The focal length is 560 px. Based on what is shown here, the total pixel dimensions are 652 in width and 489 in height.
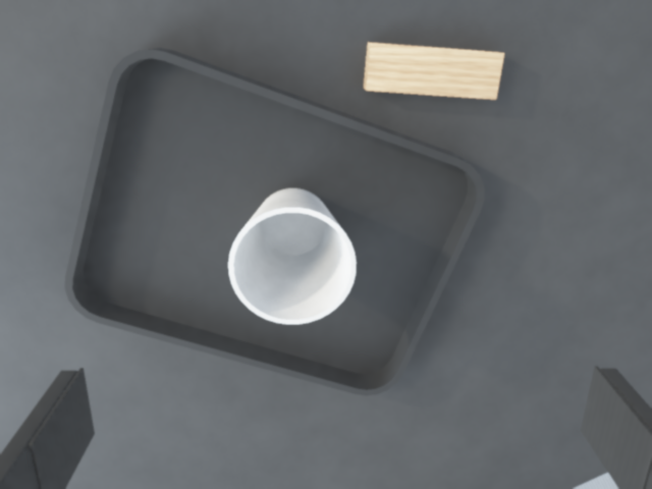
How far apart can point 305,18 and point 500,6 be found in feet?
0.457

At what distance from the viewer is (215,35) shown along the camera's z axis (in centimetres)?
39.8

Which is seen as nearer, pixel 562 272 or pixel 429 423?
pixel 562 272

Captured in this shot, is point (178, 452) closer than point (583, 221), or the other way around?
point (583, 221)

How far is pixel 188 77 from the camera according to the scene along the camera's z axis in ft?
1.326

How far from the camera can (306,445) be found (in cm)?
53.2

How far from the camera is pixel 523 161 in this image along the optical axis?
17.41 inches

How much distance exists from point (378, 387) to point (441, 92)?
24.7 centimetres

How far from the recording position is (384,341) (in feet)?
1.613

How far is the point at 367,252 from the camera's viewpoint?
460mm

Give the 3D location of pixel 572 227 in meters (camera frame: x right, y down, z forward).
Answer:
(0.203, -0.014, 0.465)

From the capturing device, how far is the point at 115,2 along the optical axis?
38.7cm

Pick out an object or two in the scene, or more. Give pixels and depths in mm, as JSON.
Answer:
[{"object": "block", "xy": [432, 70], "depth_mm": 398}, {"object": "cup", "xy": [292, 260], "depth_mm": 447}]

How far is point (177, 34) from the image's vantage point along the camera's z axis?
39.6cm

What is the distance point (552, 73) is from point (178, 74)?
275 mm

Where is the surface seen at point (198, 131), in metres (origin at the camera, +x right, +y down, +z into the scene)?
(-0.095, -0.084, 0.418)

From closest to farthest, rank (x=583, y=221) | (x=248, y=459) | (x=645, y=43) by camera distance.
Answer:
(x=645, y=43) → (x=583, y=221) → (x=248, y=459)

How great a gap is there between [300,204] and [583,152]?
0.237 metres
